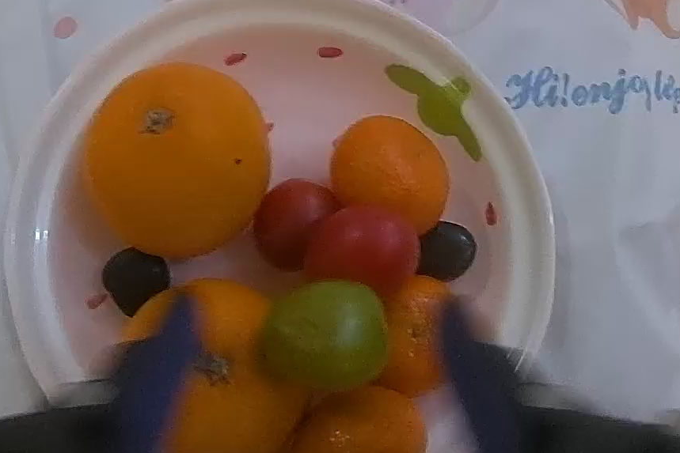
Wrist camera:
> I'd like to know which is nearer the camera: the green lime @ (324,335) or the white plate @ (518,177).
The green lime, by the look of it.
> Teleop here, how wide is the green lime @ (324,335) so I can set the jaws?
Looks like 3.3 cm.
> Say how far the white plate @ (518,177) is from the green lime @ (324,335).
~10.7 cm
